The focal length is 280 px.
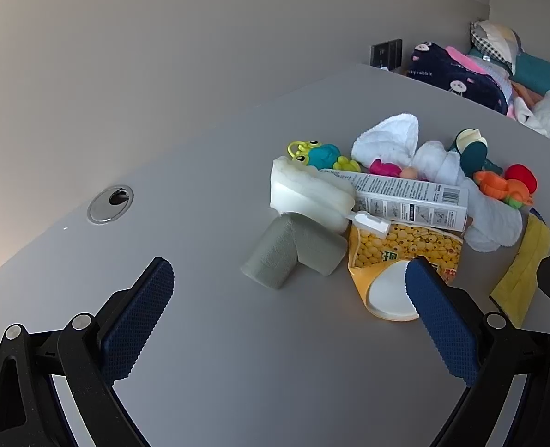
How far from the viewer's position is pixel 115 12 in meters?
0.202

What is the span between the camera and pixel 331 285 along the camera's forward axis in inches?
8.42

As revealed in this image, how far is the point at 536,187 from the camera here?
0.235m

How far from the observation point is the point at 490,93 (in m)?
0.500

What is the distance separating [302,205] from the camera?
0.237 m

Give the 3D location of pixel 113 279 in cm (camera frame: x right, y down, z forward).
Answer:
(-14.7, 5.5, 22.8)

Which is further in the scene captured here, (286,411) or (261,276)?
(261,276)

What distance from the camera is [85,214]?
0.285 metres

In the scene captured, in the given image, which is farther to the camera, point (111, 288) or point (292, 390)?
point (111, 288)

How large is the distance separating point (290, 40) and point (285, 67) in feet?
0.156

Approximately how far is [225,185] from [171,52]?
0.176m

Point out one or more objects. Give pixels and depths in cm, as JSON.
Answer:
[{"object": "flat yellow wrapper", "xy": [521, 277], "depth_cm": 16.6}, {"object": "white printed carton", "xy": [410, 200], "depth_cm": 20.3}, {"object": "yellow snack bag", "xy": [406, 251], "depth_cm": 20.9}, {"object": "frog toy", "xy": [318, 156], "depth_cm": 27.6}, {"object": "grey table", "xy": [207, 355], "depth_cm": 18.3}]

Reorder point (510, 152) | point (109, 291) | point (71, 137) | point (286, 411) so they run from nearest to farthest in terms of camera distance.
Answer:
1. point (286, 411)
2. point (109, 291)
3. point (71, 137)
4. point (510, 152)

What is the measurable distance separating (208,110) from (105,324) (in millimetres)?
351

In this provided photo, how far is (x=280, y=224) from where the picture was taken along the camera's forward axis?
198mm

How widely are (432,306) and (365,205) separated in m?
0.157

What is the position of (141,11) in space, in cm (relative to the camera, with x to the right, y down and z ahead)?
(-15.2, -22.3, 22.1)

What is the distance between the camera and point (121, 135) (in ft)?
0.965
